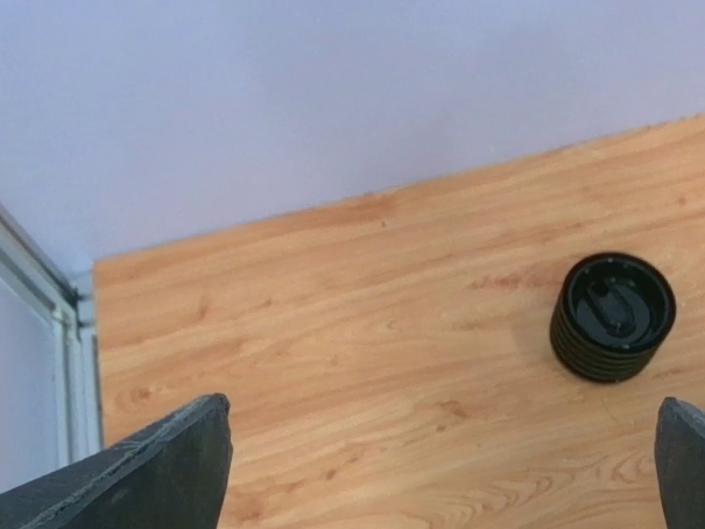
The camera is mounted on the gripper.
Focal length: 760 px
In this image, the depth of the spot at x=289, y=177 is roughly 71.7 cm.
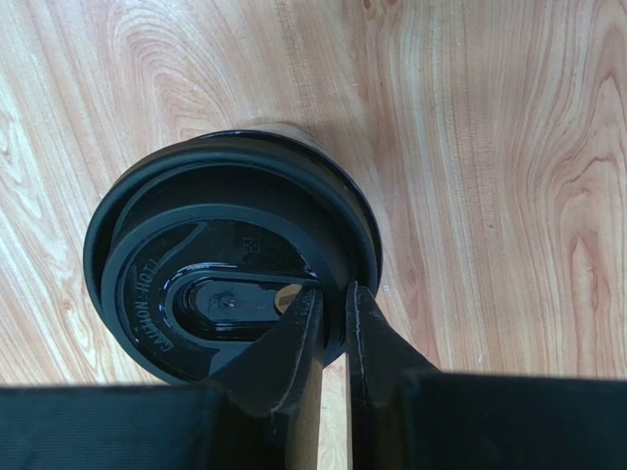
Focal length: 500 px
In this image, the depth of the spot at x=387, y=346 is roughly 9.3 cm.
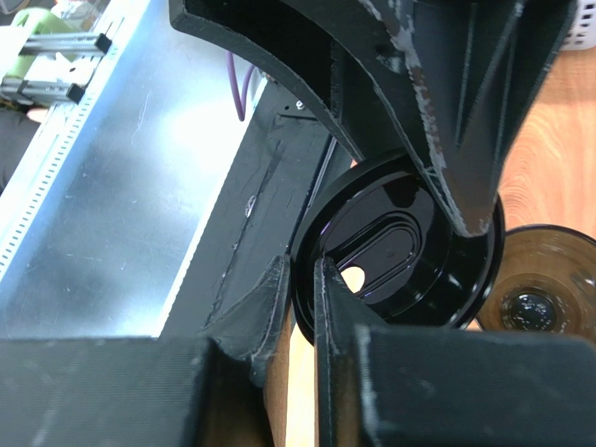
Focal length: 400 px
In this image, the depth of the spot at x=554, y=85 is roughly 38.5 cm.
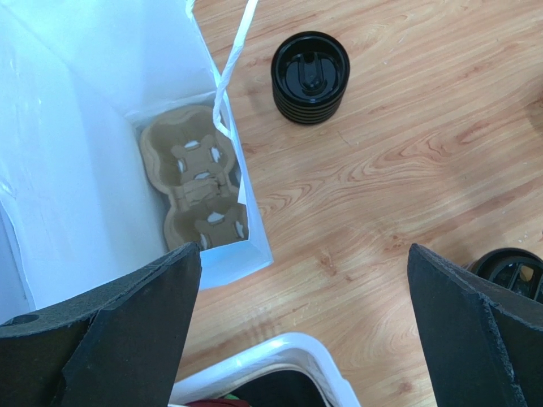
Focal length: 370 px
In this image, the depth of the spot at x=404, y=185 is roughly 46.2 cm.
